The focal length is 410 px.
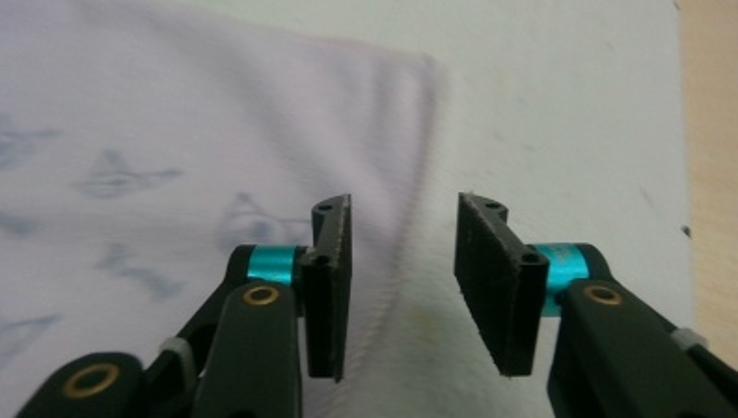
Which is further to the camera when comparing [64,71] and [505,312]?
[64,71]

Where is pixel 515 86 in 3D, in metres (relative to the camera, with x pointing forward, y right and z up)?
(0.163, 0.059, 0.049)

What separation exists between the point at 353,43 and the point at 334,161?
65 millimetres

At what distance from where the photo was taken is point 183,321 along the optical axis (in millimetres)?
112

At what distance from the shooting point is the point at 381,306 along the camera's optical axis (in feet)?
0.378

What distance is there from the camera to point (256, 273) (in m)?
0.077

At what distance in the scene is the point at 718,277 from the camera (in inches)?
5.40

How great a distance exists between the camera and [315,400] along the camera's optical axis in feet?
0.335

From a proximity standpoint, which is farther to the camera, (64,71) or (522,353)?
(64,71)

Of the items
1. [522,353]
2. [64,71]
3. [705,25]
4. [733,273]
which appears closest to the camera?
[522,353]

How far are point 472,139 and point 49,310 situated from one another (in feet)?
0.477

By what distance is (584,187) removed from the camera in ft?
0.455

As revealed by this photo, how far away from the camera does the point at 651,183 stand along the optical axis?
0.140 metres

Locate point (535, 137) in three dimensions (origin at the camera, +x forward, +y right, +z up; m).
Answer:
(0.150, 0.061, 0.026)

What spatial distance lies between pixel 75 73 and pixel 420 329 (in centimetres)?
17.3

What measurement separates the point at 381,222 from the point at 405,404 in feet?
0.174

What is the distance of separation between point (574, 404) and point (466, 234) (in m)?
0.040

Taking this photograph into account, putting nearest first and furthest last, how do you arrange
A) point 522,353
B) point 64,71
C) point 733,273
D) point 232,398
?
point 232,398, point 522,353, point 733,273, point 64,71

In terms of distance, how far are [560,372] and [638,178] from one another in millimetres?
102

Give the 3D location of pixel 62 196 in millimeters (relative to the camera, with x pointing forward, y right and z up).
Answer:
(134, -104, 4)

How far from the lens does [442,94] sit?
161mm

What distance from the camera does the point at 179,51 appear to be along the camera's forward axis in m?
0.174
